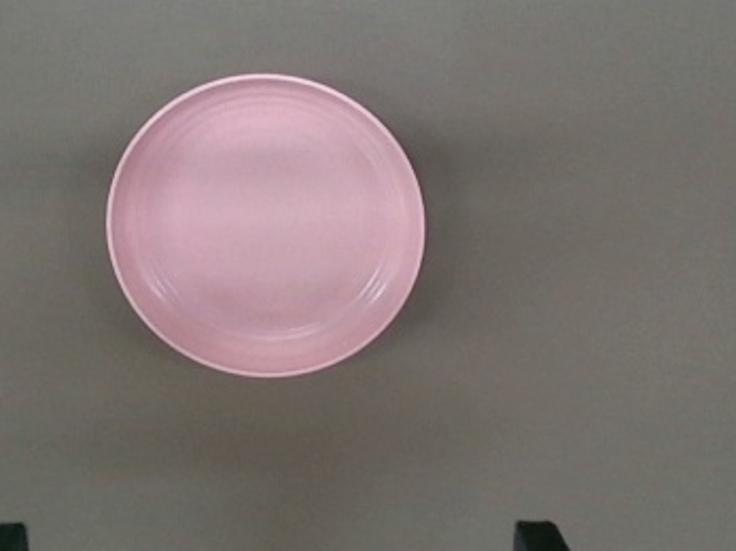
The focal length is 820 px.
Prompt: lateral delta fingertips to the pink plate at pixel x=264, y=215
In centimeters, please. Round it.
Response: left by 3 centimeters

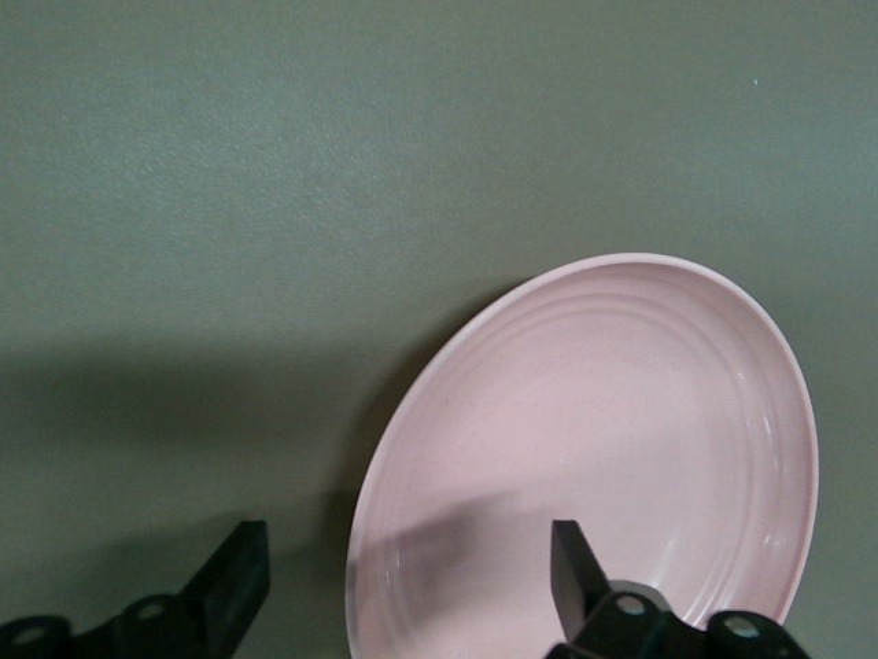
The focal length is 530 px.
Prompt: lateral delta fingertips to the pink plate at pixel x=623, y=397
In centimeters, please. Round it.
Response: right by 8 centimeters

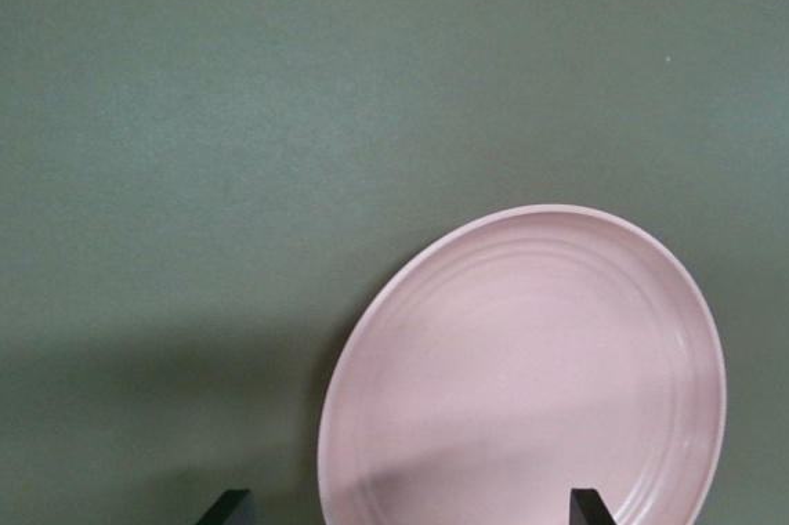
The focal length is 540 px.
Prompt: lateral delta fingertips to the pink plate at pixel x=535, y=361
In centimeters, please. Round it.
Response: right by 5 centimeters

